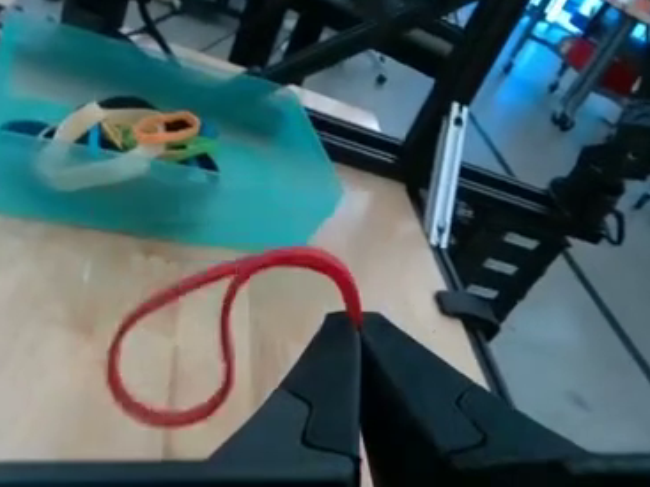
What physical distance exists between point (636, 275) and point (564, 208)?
2535 mm

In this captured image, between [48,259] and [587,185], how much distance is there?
59.8 cm

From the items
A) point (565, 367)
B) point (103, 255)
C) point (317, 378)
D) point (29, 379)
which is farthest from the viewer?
point (565, 367)

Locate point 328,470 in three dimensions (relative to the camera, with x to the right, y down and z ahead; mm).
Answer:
(0, 14, 35)

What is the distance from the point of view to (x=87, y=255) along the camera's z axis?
1.197 feet

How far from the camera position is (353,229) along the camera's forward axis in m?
0.53

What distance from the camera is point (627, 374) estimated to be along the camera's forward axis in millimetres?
2160

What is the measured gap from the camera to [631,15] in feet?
12.46

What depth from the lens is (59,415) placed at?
0.901ft

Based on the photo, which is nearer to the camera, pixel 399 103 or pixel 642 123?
pixel 642 123

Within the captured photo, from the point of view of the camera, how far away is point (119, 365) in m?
0.31

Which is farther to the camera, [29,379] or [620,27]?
[620,27]

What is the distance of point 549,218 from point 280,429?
27.12 inches

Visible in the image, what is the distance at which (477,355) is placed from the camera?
0.46m

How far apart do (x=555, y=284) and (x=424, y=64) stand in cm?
179.3

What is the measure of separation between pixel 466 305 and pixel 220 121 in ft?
0.92

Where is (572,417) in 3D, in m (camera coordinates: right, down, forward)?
(0.766, 0.538, 1.821)

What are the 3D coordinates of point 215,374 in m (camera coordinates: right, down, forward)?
(-0.065, 0.076, 0.334)

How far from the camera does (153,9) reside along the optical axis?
0.56 m

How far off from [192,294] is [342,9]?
0.73 meters

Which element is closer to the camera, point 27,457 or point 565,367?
point 27,457

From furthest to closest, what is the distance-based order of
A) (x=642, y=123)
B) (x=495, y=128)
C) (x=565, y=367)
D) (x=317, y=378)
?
(x=495, y=128) → (x=565, y=367) → (x=642, y=123) → (x=317, y=378)

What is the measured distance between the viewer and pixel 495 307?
76.0 centimetres
